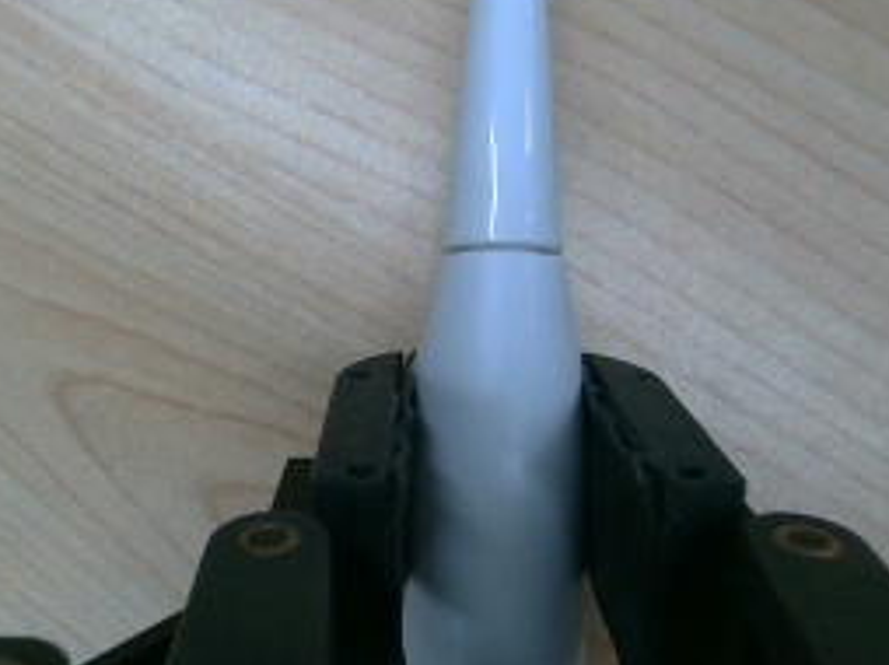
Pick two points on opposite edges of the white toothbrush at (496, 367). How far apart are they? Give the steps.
True size ≈ 1.9 cm
Edge pixels: (414, 367), (579, 367)
Size in the image = 579 − 414 = 165 px
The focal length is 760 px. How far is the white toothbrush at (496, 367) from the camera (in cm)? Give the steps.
Distance = focal length × true size / size in the image = 760 × 1.9 / 165 = 8.8 cm
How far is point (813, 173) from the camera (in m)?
0.110
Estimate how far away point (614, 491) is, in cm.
8.1
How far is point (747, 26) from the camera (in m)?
0.110
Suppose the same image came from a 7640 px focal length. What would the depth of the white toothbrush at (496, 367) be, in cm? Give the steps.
Distance = focal length × true size / size in the image = 7640 × 1.9 / 165 = 88.0 cm
